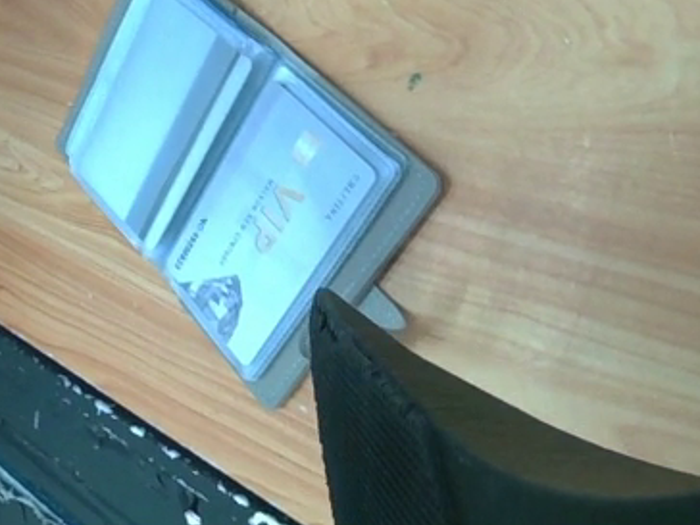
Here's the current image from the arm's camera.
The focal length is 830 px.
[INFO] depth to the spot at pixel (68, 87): 35.3 centimetres
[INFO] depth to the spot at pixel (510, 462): 7.6 centimetres
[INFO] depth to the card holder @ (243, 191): 28.8 centimetres
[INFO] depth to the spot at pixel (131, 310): 33.9 centimetres
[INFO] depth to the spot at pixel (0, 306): 39.4 centimetres
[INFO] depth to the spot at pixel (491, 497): 6.7 centimetres
